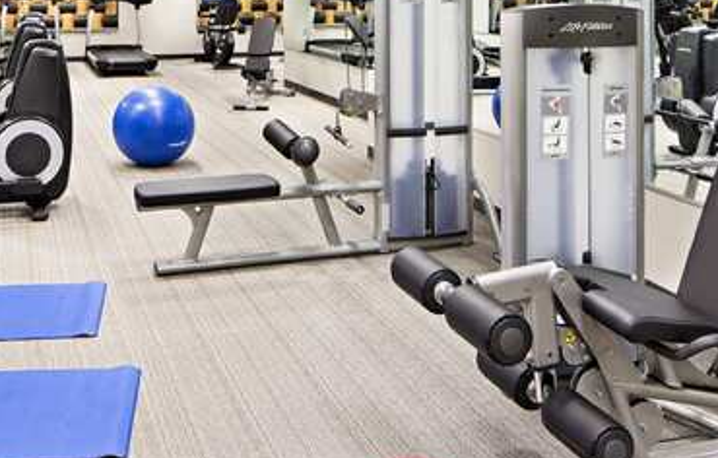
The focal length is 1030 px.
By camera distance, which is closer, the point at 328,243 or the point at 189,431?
the point at 189,431

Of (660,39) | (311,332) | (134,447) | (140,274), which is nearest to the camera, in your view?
(134,447)

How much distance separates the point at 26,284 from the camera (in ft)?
14.6

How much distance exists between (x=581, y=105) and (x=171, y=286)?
2.06 m

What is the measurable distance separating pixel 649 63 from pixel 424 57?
3.60 ft

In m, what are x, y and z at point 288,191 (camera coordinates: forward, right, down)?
(4.79, -0.33, -0.18)

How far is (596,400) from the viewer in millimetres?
2899

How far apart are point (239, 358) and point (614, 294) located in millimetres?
1403

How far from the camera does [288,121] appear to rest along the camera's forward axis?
31.5 feet

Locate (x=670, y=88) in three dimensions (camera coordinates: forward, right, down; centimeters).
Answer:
(441, 128, -59)

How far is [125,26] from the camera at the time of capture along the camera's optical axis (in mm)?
16371

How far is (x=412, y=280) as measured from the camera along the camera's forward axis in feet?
9.04

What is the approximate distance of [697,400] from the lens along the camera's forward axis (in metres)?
2.78

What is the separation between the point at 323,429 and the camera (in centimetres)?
308

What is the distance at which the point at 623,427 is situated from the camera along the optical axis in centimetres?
259

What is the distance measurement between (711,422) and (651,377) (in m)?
0.31

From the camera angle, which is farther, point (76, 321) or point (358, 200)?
point (358, 200)

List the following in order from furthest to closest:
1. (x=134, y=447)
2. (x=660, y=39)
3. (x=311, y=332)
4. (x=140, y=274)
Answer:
(x=660, y=39), (x=140, y=274), (x=311, y=332), (x=134, y=447)

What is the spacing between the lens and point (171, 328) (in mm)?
3921

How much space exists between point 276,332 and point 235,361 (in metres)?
0.33

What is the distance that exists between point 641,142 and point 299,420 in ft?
4.36

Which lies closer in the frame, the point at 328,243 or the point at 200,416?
the point at 200,416

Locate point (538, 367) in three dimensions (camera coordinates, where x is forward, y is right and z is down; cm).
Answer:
(278, 46, 36)
